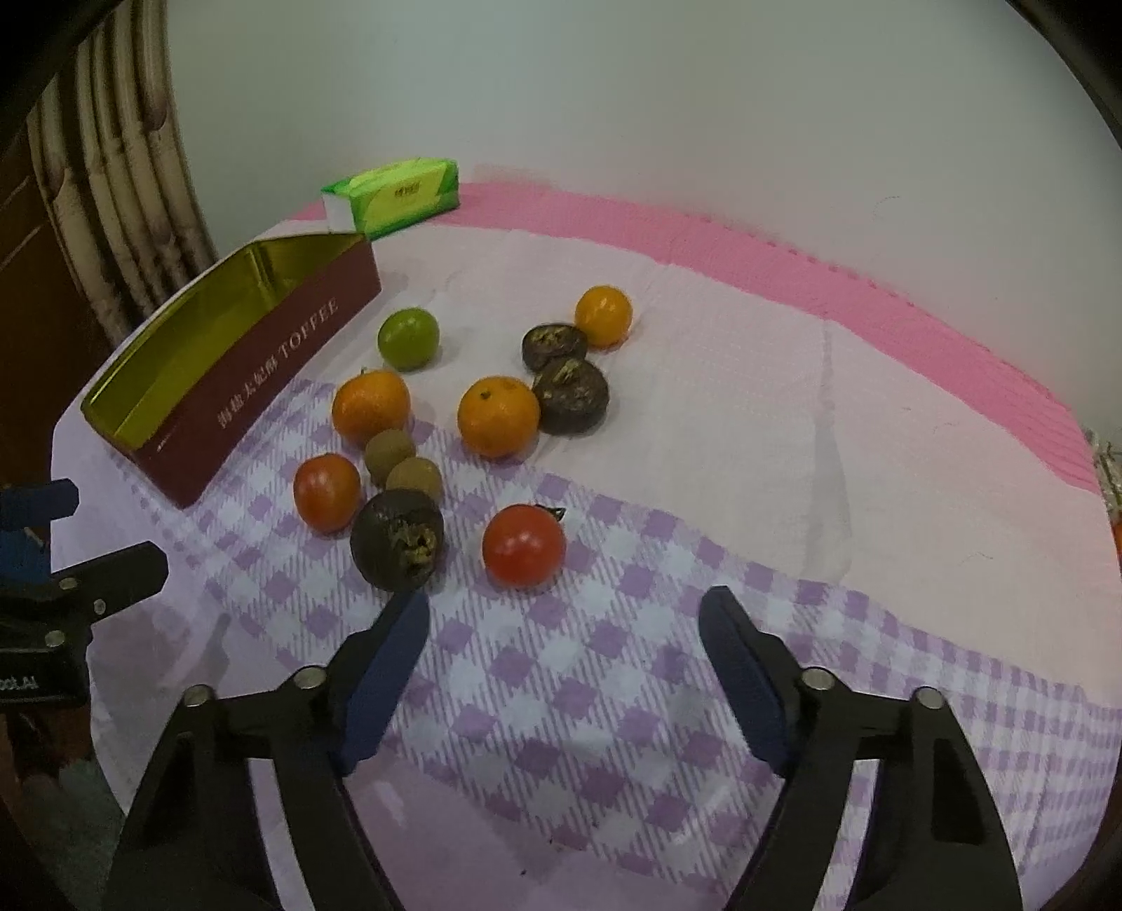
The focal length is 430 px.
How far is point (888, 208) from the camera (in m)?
0.295
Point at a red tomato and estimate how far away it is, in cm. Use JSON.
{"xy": [524, 545], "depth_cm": 15.3}
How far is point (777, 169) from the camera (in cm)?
33.2
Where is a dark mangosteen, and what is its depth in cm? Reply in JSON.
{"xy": [398, 538], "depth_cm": 14.4}
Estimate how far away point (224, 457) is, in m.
0.202
